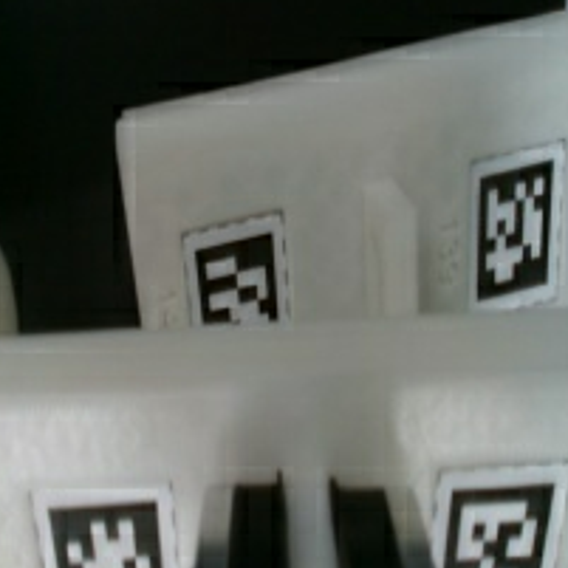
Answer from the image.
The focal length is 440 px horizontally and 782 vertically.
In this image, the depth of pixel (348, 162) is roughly 112 millimetres.
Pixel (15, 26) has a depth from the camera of 109 millimetres.
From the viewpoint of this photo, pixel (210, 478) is 73 millimetres away.
